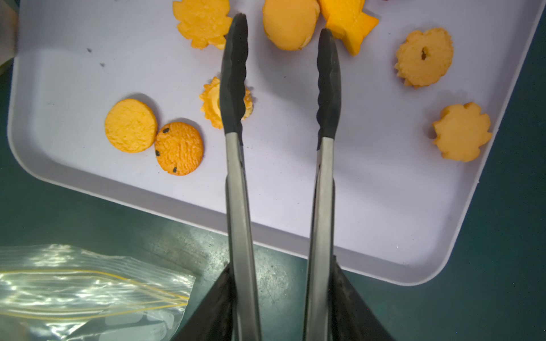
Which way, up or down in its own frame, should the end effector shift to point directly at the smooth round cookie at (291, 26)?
up
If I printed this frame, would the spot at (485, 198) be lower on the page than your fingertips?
no
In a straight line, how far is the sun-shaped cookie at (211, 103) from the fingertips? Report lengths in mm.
131 mm
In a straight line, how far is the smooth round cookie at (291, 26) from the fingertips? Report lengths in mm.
157 mm
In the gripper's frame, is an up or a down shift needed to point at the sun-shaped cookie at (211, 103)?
up
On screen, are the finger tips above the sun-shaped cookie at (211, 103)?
no
